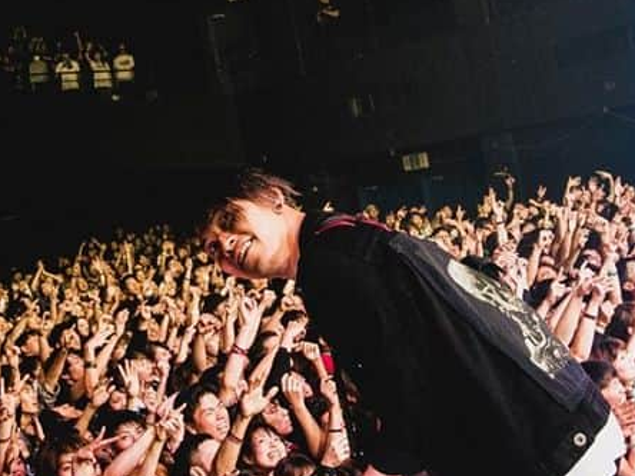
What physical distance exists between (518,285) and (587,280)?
0.34 metres

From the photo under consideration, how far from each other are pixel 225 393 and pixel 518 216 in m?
4.05

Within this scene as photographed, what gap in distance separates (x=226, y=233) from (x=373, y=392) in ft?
1.22

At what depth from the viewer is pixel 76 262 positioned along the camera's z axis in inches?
195

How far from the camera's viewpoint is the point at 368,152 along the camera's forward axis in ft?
26.9

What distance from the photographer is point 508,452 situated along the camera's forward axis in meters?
1.47

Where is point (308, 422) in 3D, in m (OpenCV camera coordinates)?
(-0.04, 0.61, 3.13)

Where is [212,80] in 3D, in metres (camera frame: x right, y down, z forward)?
(-0.66, -0.98, 5.80)

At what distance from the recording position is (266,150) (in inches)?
249

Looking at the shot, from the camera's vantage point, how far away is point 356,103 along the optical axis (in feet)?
26.9

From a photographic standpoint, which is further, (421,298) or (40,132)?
(40,132)

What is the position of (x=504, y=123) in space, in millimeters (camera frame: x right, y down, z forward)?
(1657, -1038, 8739)

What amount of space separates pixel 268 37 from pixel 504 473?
5.87 m

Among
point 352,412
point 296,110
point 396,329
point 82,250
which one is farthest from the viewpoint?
point 296,110

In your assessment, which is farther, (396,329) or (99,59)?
(99,59)

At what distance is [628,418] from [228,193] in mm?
2184

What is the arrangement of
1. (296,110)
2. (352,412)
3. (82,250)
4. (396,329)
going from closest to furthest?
(396,329) < (352,412) < (82,250) < (296,110)

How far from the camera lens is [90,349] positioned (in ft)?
12.8

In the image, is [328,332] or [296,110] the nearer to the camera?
[328,332]

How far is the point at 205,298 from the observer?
4826 millimetres

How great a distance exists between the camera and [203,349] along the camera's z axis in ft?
12.9

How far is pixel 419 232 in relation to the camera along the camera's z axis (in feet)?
20.6

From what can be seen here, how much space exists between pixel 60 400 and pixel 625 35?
670 centimetres
